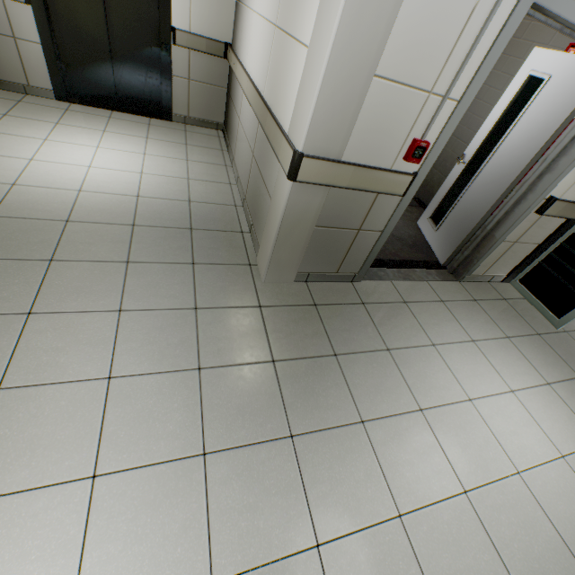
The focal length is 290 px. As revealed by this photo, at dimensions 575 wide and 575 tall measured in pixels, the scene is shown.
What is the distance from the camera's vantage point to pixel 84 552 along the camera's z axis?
119cm

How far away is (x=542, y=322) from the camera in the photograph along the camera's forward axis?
329 cm

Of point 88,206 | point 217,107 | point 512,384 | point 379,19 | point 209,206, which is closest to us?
point 379,19

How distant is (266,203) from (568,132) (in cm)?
265

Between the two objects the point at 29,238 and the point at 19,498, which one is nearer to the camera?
the point at 19,498

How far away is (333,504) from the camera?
153 cm

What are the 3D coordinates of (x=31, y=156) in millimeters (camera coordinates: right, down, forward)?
(-2620, -1340, 2947)

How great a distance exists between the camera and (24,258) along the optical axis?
2.09 m

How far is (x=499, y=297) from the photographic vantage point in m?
3.41

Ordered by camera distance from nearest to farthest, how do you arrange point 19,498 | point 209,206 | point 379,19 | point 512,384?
point 19,498 < point 379,19 < point 512,384 < point 209,206

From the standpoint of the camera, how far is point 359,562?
139 cm

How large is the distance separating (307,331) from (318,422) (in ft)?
2.28

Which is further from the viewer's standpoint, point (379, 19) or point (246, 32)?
point (246, 32)

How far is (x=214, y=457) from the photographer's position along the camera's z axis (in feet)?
5.04

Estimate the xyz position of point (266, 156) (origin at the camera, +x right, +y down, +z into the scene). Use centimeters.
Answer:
(-18, -114, 250)

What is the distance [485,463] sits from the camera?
6.29 ft

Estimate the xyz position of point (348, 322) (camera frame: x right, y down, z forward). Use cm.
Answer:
(52, 31, 248)

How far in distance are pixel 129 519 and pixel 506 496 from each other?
7.06ft

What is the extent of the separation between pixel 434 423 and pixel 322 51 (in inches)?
94.1

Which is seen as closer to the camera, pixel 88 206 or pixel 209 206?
pixel 88 206

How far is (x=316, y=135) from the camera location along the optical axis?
67.6 inches

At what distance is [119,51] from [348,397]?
16.8 ft

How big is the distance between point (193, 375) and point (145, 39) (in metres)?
4.58
